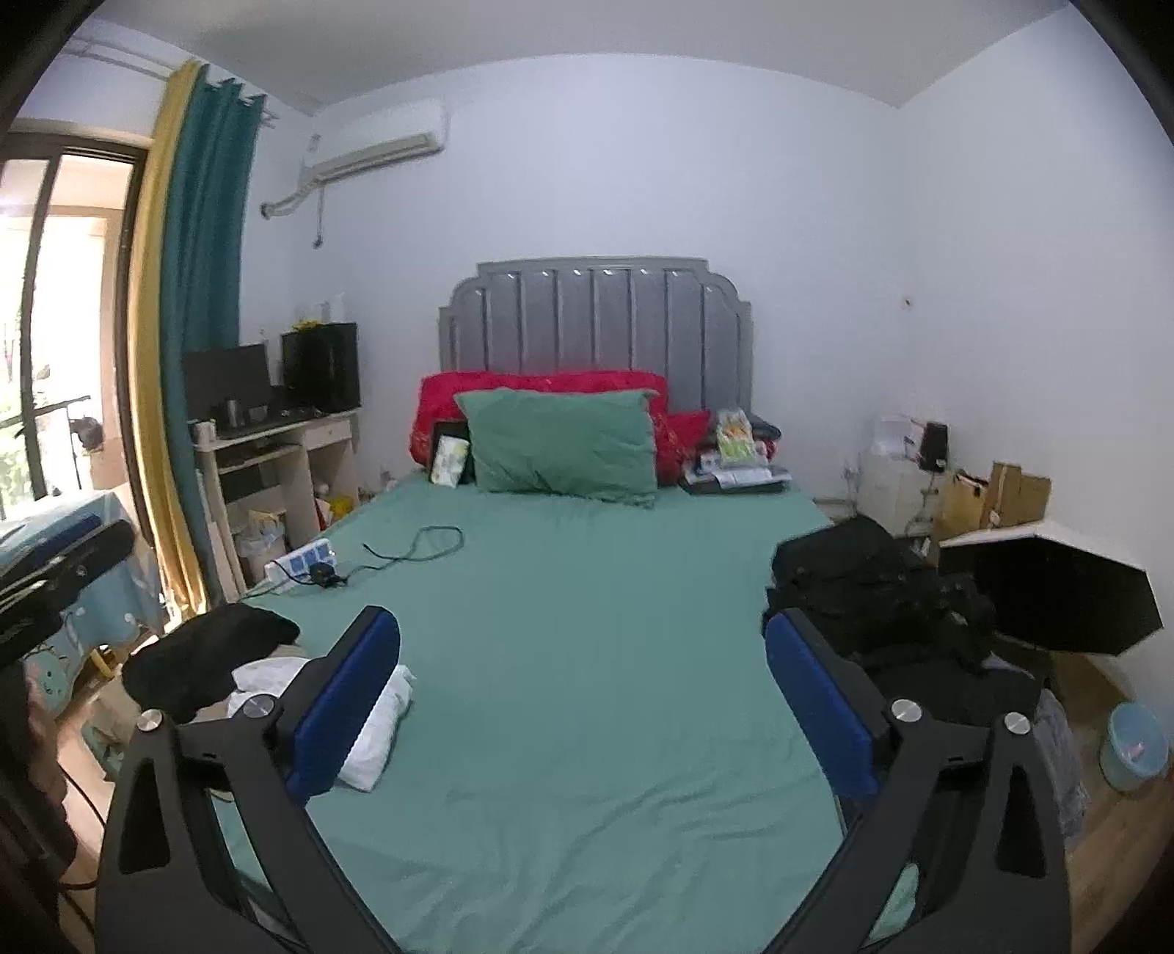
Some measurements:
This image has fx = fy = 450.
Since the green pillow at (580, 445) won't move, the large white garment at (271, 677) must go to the right in the image to meet it.
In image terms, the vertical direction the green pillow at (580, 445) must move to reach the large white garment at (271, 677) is down.
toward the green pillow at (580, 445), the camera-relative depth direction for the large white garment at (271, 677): farther
